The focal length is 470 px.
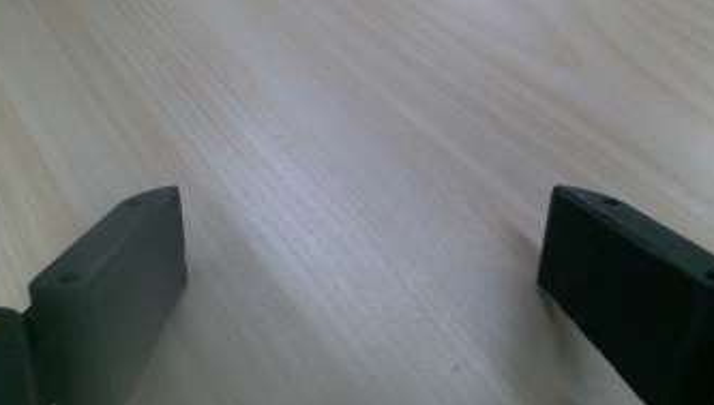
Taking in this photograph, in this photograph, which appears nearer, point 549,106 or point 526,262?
point 526,262

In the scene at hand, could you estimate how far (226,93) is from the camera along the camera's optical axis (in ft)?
0.412

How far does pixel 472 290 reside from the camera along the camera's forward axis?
105 millimetres

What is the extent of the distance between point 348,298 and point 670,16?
5.28 inches

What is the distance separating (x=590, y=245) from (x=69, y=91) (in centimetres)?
13.2

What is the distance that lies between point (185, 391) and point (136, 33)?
10.4 cm

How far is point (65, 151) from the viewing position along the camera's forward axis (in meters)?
0.114

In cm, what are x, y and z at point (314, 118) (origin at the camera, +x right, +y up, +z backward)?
(-1.2, 2.2, -12.3)

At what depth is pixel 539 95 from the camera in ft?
0.431

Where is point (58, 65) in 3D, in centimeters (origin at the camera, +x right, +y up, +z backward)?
(-8.7, 4.0, -12.7)

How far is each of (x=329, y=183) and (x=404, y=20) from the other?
0.202 ft

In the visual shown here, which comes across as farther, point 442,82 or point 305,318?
point 442,82

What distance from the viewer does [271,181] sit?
11.4cm

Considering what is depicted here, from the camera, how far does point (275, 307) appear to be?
100 mm

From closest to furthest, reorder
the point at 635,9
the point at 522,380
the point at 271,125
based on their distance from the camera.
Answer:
the point at 522,380 → the point at 271,125 → the point at 635,9

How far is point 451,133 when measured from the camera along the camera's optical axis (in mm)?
124

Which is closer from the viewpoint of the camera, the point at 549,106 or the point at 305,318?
the point at 305,318

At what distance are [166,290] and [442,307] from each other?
0.188 ft

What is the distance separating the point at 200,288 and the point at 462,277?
0.190ft

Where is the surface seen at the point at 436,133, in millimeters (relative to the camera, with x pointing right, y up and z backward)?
(20, 18, -124)

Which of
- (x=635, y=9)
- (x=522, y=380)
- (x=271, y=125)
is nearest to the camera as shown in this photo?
(x=522, y=380)

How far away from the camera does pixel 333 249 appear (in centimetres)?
10.7

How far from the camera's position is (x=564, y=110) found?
0.425ft
